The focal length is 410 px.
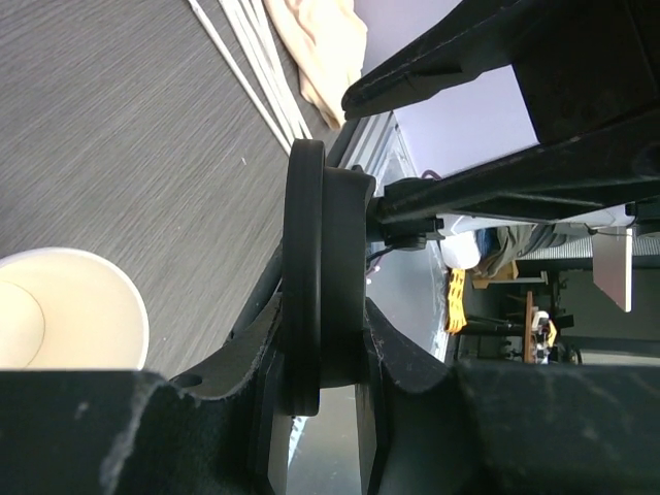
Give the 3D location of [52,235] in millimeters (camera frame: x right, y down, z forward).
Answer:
(-182, -9, 261)

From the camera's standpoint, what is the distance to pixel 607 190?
13.7 centimetres

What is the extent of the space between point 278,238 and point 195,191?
0.12 meters

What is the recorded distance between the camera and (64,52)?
27.4cm

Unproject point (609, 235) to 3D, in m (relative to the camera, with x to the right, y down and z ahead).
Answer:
(0.713, -0.036, 1.025)

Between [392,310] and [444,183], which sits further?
[392,310]

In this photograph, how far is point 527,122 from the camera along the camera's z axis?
706 mm

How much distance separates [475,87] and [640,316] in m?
5.35

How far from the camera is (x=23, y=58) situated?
0.827ft

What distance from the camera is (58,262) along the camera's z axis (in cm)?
18.0

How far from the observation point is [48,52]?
0.870 ft

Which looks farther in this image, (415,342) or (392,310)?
(392,310)

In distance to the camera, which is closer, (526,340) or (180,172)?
(180,172)

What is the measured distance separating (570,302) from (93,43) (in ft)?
19.67

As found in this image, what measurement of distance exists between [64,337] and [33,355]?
0.03 m

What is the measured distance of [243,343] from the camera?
9.5cm

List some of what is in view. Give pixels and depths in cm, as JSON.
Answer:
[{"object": "open cup", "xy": [72, 309], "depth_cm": 22.4}]

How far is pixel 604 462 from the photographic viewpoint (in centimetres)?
3.0
